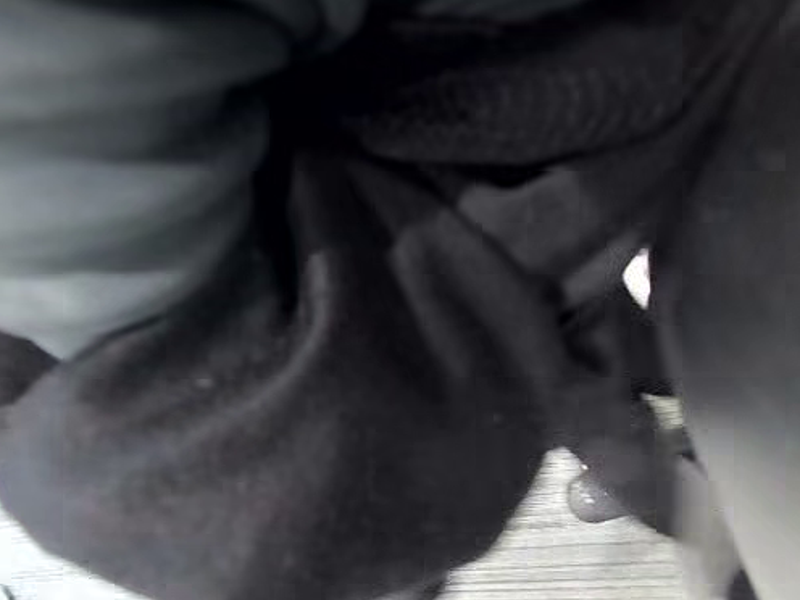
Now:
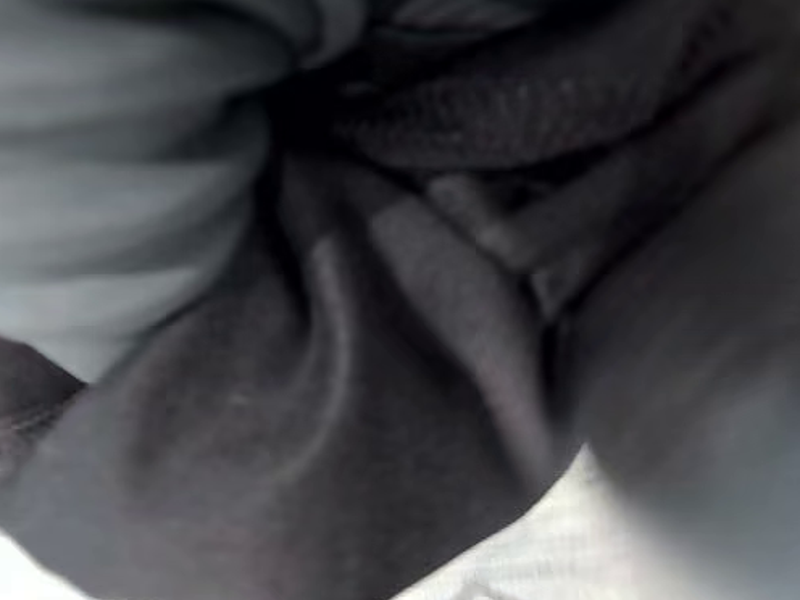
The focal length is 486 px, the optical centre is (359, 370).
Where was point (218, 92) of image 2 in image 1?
on the gripper
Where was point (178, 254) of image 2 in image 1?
moved
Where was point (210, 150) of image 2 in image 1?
on the gripper
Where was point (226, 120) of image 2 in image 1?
on the gripper
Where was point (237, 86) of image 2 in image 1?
on the gripper
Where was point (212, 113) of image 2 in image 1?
on the gripper
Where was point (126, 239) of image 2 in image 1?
moved
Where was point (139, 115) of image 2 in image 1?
on the gripper
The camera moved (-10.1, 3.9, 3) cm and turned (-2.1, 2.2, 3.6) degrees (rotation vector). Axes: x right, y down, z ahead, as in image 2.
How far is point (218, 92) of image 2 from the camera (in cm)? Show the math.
In image 1: it moves with the camera, so can't triangulate
Depth by eye: about 6.3 cm
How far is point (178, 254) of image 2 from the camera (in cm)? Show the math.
In image 1: it moved, so can't triangulate
Depth by eye: about 7.5 cm
